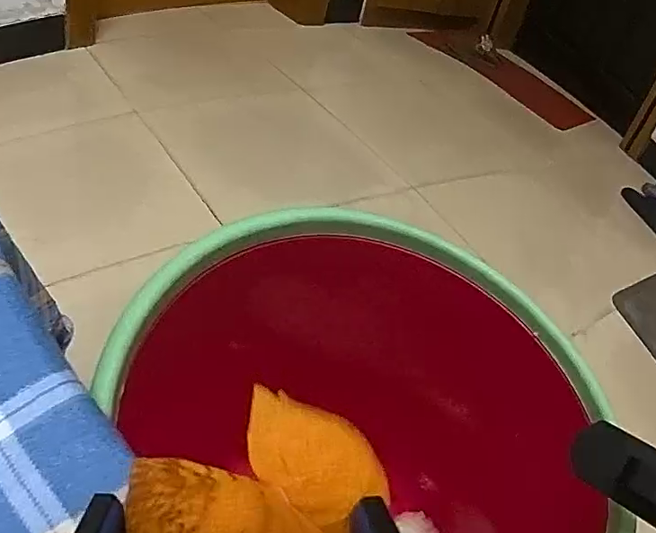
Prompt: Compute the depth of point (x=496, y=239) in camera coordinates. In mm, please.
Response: 1285 millimeters

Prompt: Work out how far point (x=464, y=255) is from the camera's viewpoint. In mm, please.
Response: 294 millimeters

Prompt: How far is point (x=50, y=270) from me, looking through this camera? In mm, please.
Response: 894 millimeters

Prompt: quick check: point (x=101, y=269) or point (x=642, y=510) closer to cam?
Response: point (x=642, y=510)

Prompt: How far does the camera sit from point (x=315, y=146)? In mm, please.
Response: 1366 millimeters

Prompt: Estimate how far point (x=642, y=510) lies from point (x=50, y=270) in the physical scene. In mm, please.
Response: 965 millimeters

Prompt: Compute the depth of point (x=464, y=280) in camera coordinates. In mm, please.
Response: 298 millimeters

